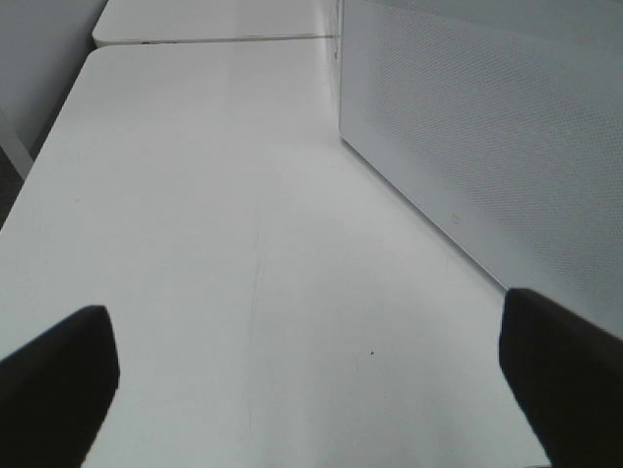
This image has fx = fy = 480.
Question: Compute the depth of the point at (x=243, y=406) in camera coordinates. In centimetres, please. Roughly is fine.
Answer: 36 cm

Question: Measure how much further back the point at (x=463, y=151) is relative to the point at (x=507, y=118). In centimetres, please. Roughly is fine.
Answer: 5 cm

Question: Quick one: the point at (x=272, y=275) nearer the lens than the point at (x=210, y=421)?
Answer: No

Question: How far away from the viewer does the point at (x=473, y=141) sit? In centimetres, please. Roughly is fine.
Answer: 37 cm

